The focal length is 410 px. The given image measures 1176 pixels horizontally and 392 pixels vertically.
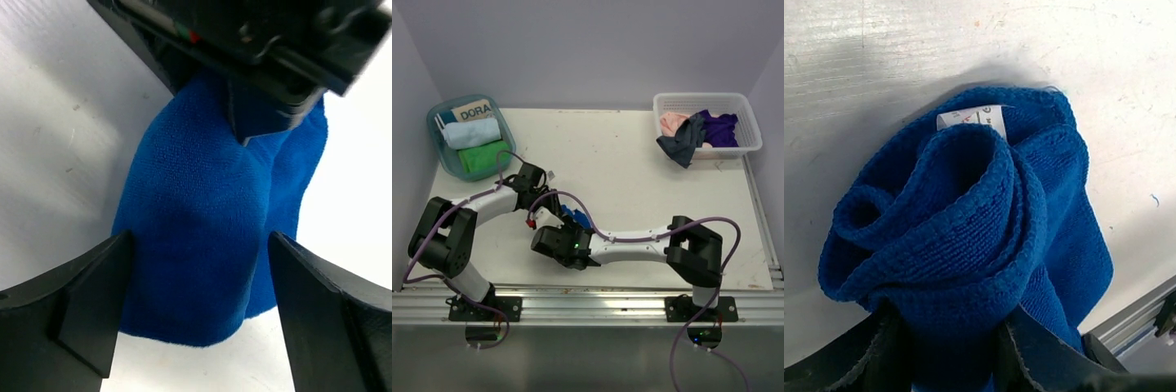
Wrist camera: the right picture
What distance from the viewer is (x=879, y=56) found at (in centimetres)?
11.5

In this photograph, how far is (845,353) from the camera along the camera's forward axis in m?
0.081

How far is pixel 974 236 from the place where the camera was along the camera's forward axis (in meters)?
0.102

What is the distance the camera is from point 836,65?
110 mm

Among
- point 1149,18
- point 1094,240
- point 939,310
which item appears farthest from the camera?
point 1094,240

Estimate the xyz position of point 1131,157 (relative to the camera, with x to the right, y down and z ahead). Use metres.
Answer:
(0.085, -0.021, 0.231)

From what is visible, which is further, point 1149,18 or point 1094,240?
point 1094,240

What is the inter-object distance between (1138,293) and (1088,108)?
25.4 centimetres

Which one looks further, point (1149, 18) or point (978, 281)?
point (1149, 18)

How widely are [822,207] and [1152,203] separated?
229 millimetres

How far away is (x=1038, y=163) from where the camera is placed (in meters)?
0.146

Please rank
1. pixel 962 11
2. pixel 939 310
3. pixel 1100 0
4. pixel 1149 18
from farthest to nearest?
pixel 1149 18, pixel 1100 0, pixel 962 11, pixel 939 310

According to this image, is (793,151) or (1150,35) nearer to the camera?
(793,151)

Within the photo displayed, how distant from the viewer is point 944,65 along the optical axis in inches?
5.09

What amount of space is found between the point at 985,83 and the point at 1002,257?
65mm

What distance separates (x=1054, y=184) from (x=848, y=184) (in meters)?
0.075

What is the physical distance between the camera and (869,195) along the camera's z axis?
11.8cm

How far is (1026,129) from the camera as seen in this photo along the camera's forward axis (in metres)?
0.150

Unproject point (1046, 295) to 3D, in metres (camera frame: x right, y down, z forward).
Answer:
(0.026, 0.039, 0.157)

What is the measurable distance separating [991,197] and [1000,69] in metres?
0.059

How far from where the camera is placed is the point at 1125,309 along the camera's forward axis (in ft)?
1.243

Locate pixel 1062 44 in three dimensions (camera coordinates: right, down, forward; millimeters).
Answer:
(31, -56, 155)

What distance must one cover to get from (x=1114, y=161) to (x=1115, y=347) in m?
0.266
